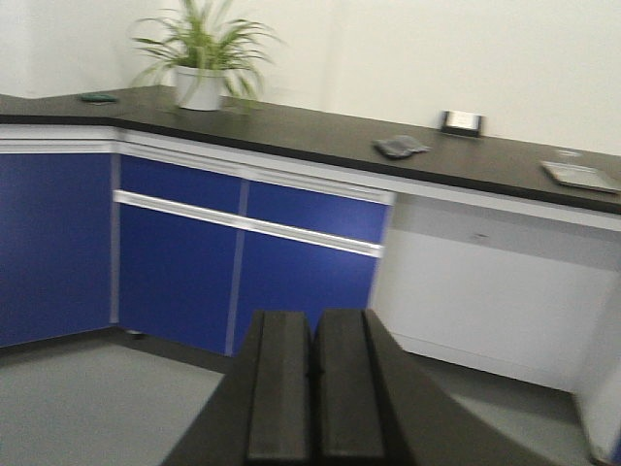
How far back from the surface at x=258, y=404 is the surface at x=15, y=394 along the optical axis? Measure in m. Just the number. Answer: 1.24
Based on this photo, what's the distance between the surface at x=111, y=249 and the surface at x=62, y=202? Measure in m. Just the number. Answer: 0.20
Tell me how far it is between the surface at x=542, y=34 and the surface at x=52, y=143. Measure in m. Just the number. Answer: 1.54
How far back from the lens is the surface at x=384, y=261? Measure in m. Just the number. Answer: 1.64
Range to the surface at x=52, y=143? Measure in m. Just the number. Answer: 1.27
Depth to the surface at x=542, y=34, please. Measure in m. Just the number. Answer: 1.60
From this vantage point, how far off is the surface at x=111, y=249? Measure in m. Just the number. Answer: 1.46
